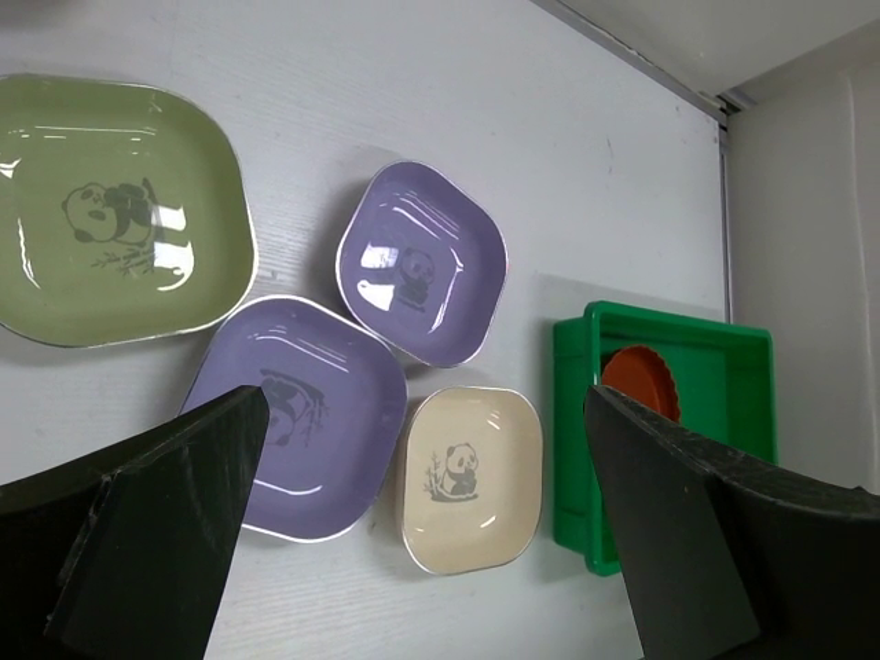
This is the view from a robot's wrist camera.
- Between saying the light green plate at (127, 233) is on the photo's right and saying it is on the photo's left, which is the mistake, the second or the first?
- the first
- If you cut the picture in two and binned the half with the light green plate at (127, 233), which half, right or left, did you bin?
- left
